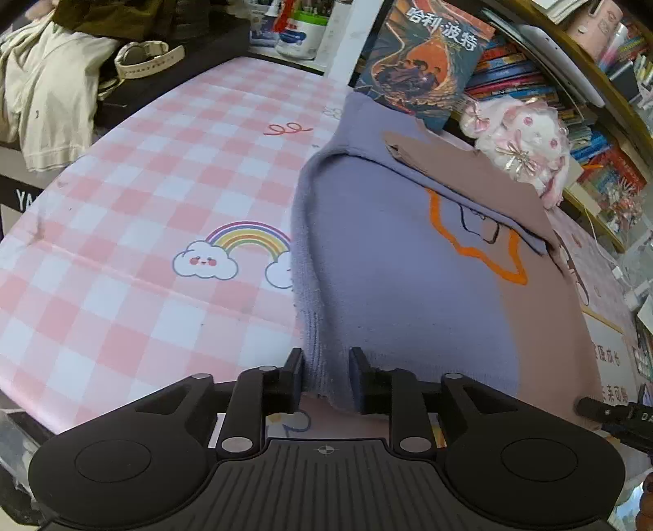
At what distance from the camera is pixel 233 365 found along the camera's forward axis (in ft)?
0.503

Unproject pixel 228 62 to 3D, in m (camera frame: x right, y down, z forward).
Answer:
(-0.164, -0.365, 0.390)

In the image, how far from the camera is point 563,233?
45.1 cm

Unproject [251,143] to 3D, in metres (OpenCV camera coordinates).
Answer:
(-0.074, -0.134, 0.268)

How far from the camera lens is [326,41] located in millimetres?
451

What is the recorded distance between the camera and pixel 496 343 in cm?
20.8

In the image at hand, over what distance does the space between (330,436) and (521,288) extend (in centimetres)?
24.4

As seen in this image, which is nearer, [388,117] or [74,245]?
[74,245]

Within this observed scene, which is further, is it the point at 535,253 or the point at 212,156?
the point at 535,253

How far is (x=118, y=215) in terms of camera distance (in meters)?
0.177

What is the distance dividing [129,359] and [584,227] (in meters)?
0.880

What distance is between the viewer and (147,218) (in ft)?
0.605

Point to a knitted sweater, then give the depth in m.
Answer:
[408, 293], 0.207 m

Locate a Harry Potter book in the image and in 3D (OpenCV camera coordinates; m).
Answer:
(428, 61), at (0.162, -0.354, 0.377)

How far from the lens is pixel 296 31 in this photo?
0.426 meters

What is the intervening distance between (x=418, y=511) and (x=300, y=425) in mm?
116

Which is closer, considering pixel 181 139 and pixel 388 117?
pixel 181 139

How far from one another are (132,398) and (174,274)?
7.9cm

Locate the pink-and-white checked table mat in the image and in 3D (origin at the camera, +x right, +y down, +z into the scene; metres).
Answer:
(142, 195), at (-0.140, -0.065, 0.193)

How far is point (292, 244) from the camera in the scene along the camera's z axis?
7.84 inches
